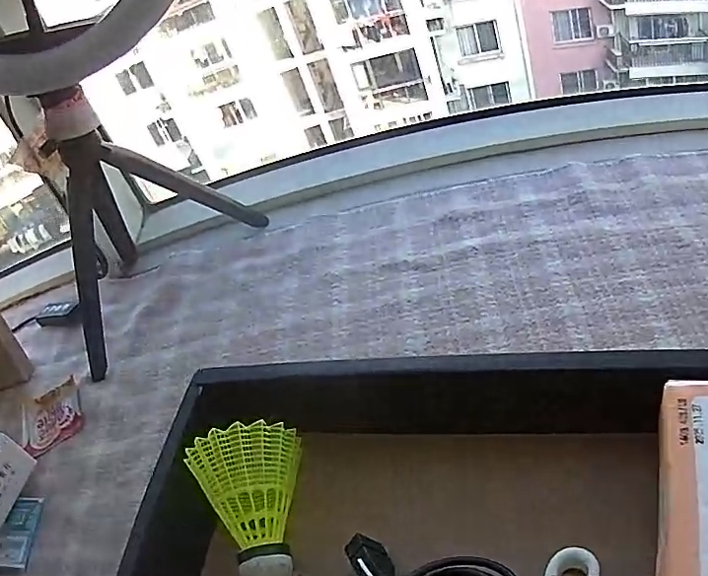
Please identify which of the tray at (144, 562) and the table at (618, 246) is nearest the camera.
A) the table
B) the tray
-> B)
How long would a straight line from the tray at (144, 562) to the table at (618, 246) be?
A) 34.0 cm
B) 20.1 cm
-> A)
So how far away from us is the point at (622, 207) in this picture?
A) 40.4 cm
B) 72.7 cm
C) 130.8 cm
-> A)
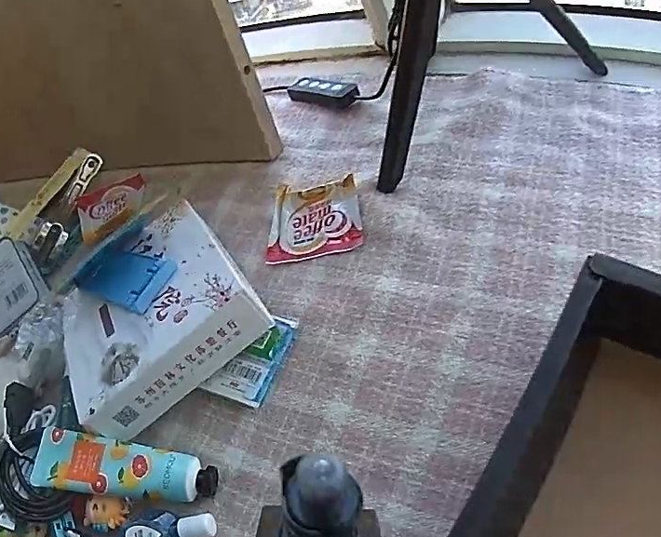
Please identify which of the black pen at (319, 527) and the point at (39, 489) is nearest the camera.
A) the point at (39, 489)
B) the black pen at (319, 527)
-> B)
How long would a straight line from the black pen at (319, 527) to the point at (543, 173) be?
A) 29.0 cm
B) 11.7 cm
C) 18.4 cm
-> A)
So how far away from us is the point at (22, 444) in this picture?
A) 29.6 cm
B) 17.3 cm
-> A)
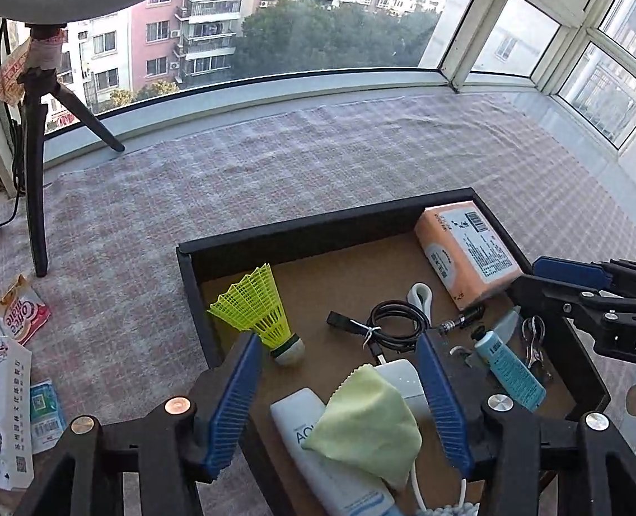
Please identify which of the lotion tube at (335, 472) and the shuttlecock at (262, 309) is nearest the camera.
A) the lotion tube
B) the shuttlecock
-> A)
How long would a straight line from the metal clip at (533, 337) to the yellow cloth at (369, 421) be?
A) 41.4 cm
B) 23.4 cm
C) 73.2 cm
D) 129.5 cm
-> B)
So how far away from us is the blue tube at (510, 370) in this picture?
A) 109.2 cm
B) 55.8 cm
C) 213.9 cm
D) 28.5 cm
-> D)
